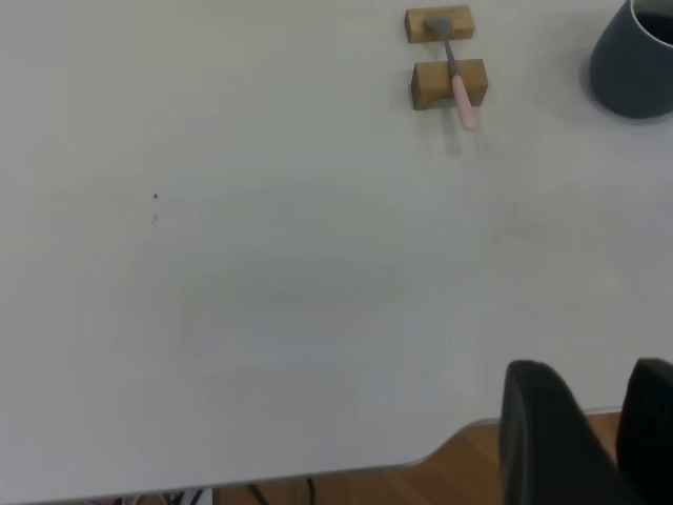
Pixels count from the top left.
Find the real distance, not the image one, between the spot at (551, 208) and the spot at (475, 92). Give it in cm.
12.3 cm
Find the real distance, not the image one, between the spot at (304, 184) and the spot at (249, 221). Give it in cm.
5.7 cm
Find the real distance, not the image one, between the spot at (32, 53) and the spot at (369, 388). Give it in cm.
44.4 cm
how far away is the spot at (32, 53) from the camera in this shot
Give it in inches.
23.9 in or so.
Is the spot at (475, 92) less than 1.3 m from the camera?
Yes.
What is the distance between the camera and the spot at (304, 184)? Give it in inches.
I'd estimate 21.5 in.
